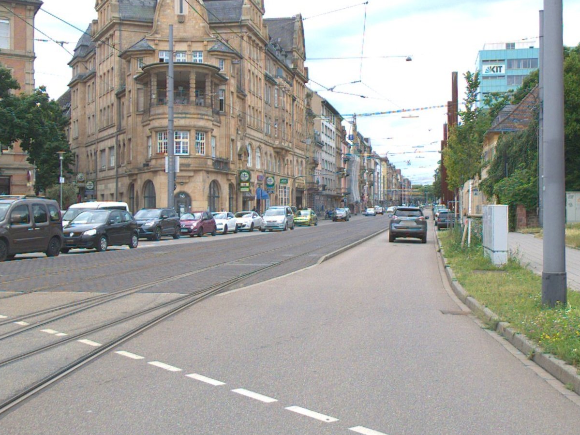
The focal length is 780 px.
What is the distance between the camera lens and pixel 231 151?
70.4 meters

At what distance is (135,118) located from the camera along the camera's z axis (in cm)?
6750

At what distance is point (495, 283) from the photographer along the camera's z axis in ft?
49.1

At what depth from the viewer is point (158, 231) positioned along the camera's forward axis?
39.1 m

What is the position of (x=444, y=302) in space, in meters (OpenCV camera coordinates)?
(2.55, 1.34, 12.99)

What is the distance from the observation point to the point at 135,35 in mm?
76290

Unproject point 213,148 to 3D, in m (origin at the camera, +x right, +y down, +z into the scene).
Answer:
(-6.63, -5.64, 67.16)

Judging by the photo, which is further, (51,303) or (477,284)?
(477,284)

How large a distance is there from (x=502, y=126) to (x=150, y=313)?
57.7m

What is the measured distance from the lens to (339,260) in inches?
922

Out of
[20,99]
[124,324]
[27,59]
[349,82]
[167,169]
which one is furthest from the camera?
[27,59]

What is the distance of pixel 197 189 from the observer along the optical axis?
203ft

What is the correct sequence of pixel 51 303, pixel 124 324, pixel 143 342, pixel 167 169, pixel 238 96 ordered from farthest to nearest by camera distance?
1. pixel 238 96
2. pixel 167 169
3. pixel 51 303
4. pixel 124 324
5. pixel 143 342

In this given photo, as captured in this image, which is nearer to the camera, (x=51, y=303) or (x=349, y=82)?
(x=51, y=303)

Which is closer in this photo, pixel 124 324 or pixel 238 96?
pixel 124 324

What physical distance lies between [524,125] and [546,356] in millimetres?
59599

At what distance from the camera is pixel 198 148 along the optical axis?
62.1 meters

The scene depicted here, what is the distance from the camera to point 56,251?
941 inches

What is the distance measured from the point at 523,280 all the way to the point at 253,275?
231 inches

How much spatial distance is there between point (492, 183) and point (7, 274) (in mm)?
42863

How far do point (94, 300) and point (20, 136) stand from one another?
38322mm

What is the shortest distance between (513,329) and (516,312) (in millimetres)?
1346

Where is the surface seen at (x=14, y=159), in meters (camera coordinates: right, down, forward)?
(-19.67, -3.92, 55.56)
